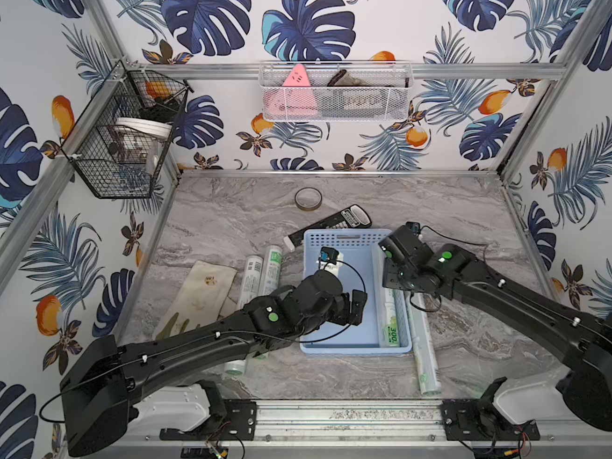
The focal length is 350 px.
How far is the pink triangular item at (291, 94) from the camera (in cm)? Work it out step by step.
Endpoints: (291, 69), (291, 118)
Actual span ≈ 12.2 cm
Span in the image = 118 − 69 = 49 px
Depth = focal length × actual span / span in the image = 350 × 12.2 / 49 = 87.1 cm
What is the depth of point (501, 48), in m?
0.931
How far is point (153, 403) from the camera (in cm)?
52.1
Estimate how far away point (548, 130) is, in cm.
107.3
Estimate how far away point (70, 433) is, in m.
0.418
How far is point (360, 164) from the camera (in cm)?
126.2
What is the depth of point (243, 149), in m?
1.218
